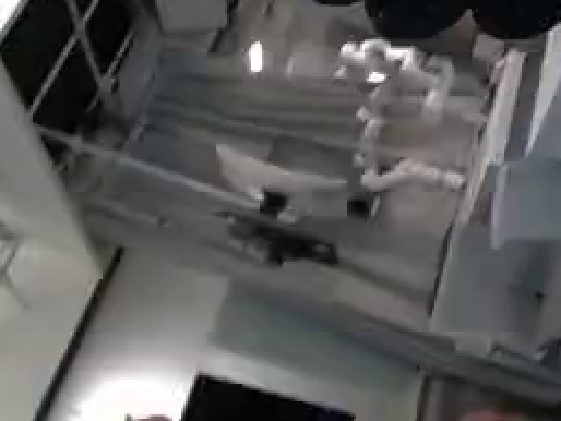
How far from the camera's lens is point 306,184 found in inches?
143.08

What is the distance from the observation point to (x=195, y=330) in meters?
4.495

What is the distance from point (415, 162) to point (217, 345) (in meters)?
1.315

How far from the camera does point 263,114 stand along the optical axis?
178.48 inches

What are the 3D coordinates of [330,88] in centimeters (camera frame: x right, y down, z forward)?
(25.9, -62.6, 447.1)

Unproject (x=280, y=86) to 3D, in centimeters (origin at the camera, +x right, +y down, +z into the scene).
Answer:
(0.5, -64.6, 455.4)

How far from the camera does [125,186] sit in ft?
14.773

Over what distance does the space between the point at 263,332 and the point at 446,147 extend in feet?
4.198

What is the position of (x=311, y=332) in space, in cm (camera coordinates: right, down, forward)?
(16.2, 59.3, 442.9)

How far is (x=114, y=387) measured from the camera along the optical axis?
4.429 meters

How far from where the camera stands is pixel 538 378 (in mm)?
4017

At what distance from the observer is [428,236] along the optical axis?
426.8 cm

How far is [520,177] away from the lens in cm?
172.9

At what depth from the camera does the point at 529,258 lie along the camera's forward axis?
3.159m
